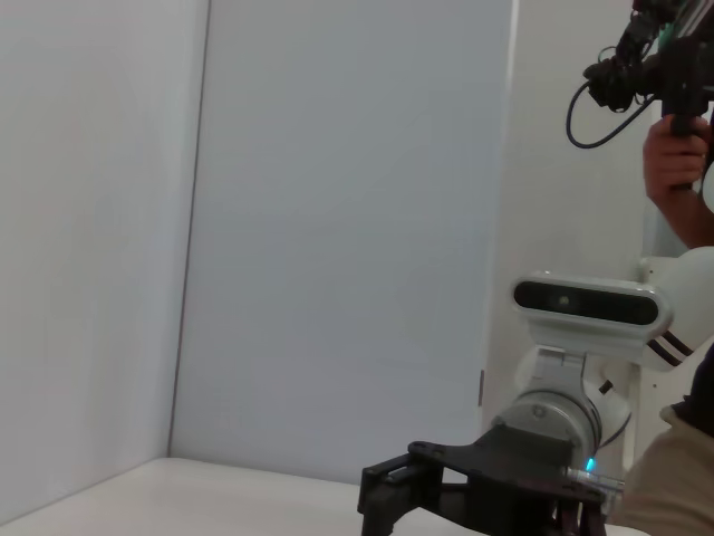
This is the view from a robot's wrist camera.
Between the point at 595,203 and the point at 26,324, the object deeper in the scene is the point at 595,203.
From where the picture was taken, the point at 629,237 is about 4.6 ft away.
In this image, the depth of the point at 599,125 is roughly 4.5 ft.
